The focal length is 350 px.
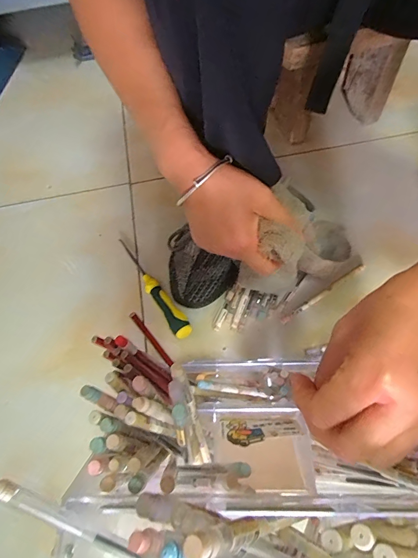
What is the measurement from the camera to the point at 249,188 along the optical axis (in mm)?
303

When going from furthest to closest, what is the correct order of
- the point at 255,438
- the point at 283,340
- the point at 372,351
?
1. the point at 283,340
2. the point at 255,438
3. the point at 372,351

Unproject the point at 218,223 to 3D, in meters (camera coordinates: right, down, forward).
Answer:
(0.008, -0.049, 0.310)

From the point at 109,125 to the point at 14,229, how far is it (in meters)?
0.313

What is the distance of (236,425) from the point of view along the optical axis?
29.1 centimetres

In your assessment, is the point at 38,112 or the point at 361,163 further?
the point at 38,112

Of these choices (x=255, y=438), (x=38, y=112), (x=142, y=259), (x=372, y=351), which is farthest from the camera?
(x=38, y=112)

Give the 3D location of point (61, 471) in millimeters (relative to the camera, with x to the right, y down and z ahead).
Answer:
(-176, 229, 415)

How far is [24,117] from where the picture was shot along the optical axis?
79.0 centimetres

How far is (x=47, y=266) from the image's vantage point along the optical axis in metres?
0.560

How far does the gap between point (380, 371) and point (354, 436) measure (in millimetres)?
42

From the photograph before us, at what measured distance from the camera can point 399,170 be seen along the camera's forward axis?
0.615 m

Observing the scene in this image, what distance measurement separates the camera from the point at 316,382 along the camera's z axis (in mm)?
234

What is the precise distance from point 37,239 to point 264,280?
1.282 ft

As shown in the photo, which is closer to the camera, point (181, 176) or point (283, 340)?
point (181, 176)

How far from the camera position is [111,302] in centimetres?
52.8

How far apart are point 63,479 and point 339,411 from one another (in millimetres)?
366

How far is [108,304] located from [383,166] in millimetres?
540

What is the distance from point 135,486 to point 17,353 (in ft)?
1.251

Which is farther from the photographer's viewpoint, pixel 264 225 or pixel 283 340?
pixel 283 340

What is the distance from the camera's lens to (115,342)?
30.0 cm

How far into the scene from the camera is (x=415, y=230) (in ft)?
1.794

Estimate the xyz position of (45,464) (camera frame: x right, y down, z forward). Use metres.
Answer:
(-0.199, 0.225, 0.423)
